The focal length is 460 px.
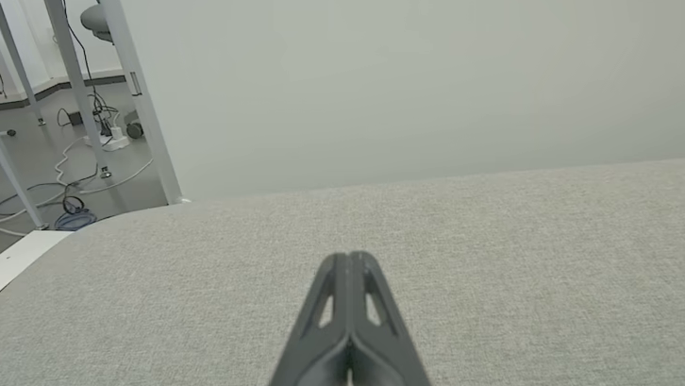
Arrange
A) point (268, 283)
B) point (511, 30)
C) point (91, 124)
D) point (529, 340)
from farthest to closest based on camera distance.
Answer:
point (91, 124) > point (511, 30) > point (268, 283) > point (529, 340)

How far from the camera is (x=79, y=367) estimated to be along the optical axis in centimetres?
29.2

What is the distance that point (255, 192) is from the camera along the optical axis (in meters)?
0.780

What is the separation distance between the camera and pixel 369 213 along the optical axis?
42.3 centimetres

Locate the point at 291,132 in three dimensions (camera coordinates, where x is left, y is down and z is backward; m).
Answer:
(0.079, -0.094, -0.725)

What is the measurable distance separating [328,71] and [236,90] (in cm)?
14.2

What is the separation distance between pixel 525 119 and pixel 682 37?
8.62 inches

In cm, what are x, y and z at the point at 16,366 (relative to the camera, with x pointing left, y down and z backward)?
(23.0, 12.2, -30.3)

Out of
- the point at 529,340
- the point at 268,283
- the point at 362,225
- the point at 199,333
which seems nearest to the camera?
the point at 529,340

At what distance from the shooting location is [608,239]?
0.343 meters

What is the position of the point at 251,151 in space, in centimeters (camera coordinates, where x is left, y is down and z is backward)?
(14.6, -6.7, -74.5)

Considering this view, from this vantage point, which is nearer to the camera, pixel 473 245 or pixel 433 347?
pixel 433 347

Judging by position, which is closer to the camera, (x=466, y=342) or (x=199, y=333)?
(x=466, y=342)

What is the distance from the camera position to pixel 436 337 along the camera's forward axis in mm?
275

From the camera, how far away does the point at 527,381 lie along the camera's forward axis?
241mm

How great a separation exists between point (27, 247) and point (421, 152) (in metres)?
0.775

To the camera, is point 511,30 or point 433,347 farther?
point 511,30

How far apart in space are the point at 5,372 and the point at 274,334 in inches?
7.60

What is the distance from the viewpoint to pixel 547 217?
1.247 ft

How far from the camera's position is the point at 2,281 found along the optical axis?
30.19 inches

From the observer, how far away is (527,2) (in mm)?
622

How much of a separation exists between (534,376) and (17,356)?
13.70 inches

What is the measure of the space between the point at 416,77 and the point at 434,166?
5.62 inches
